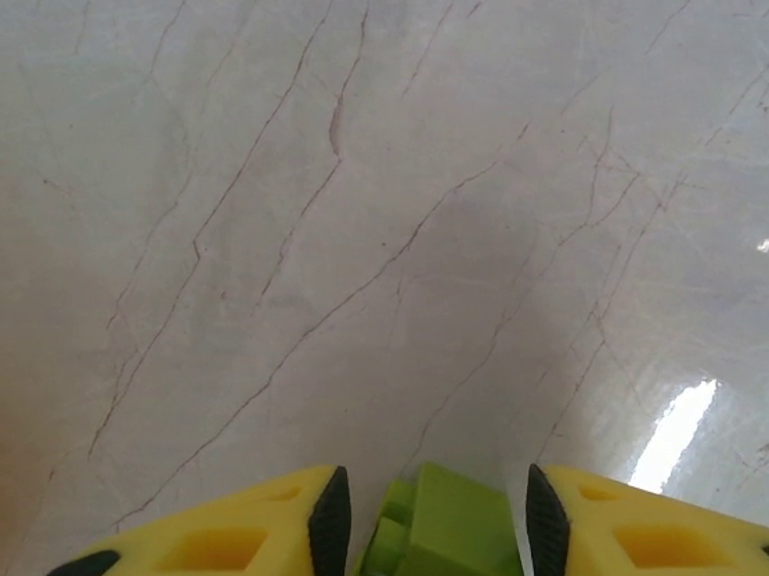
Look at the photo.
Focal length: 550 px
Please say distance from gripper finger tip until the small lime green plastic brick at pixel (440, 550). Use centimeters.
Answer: 1.3 cm
